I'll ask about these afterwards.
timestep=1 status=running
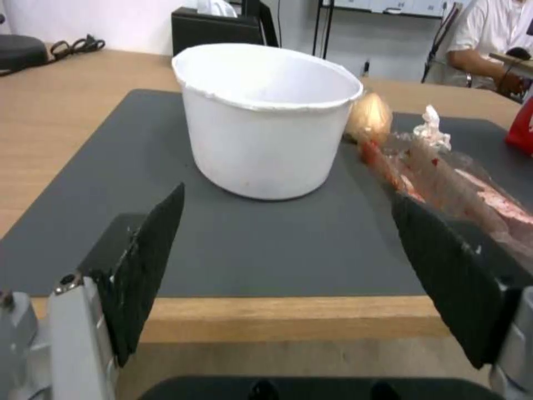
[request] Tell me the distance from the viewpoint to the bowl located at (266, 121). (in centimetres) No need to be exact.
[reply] approximately 27 cm
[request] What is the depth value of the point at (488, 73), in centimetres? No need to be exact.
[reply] approximately 155 cm
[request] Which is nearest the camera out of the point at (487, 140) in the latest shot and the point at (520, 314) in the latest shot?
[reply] the point at (520, 314) in the latest shot
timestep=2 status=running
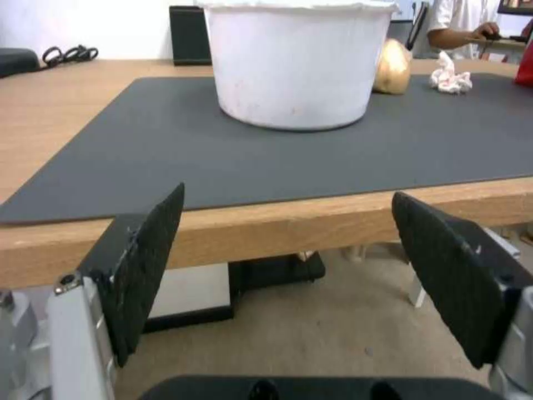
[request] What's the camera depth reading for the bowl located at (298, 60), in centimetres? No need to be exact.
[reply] approximately 26 cm
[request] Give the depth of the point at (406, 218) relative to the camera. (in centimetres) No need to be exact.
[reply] approximately 11 cm
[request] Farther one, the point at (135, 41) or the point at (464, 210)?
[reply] the point at (135, 41)
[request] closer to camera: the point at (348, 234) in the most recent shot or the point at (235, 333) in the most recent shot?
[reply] the point at (348, 234) in the most recent shot
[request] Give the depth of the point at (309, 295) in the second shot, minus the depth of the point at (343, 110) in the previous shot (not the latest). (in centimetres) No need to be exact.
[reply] 95 cm
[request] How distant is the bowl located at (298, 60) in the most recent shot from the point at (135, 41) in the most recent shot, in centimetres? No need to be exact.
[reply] approximately 63 cm
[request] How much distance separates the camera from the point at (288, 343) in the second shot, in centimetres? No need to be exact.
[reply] approximately 106 cm
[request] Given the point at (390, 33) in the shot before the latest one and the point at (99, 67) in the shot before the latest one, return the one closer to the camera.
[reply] the point at (99, 67) in the shot before the latest one
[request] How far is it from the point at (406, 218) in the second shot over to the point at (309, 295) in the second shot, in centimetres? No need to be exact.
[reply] approximately 118 cm
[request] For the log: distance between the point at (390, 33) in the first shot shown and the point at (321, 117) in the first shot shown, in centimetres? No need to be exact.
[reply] approximately 315 cm
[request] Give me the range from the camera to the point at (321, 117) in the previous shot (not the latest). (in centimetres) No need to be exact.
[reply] approximately 28 cm
